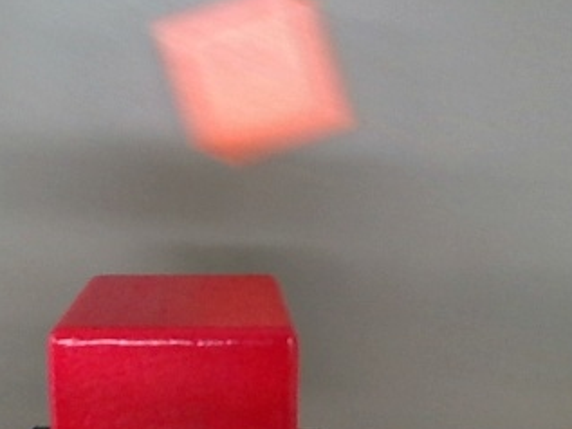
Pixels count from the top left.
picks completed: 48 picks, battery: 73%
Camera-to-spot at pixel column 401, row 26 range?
Around 30.1cm.

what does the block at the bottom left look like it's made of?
it looks like painted wood or maybe plastic, with a shiny finish.

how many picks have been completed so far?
48 picks have been completed.

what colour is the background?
it's a plain grey.

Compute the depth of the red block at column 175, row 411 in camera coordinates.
Around 13.8cm.

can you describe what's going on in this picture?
there's a glossy red block at the bottom left, cut off by the edge of the photo. above it is a blurry, orange-pink blocky shape that looks tilted. behind them is a plain grey background.

